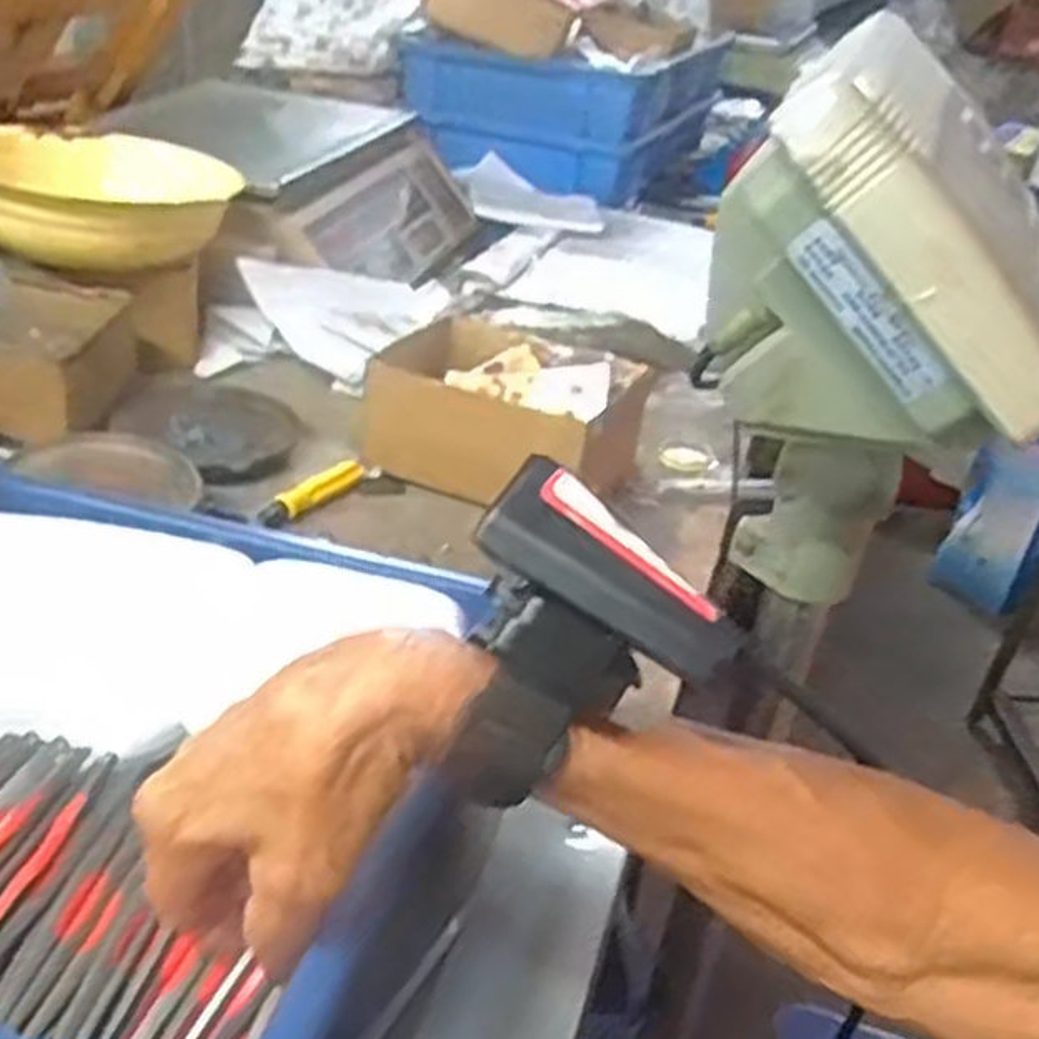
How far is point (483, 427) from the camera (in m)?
0.698
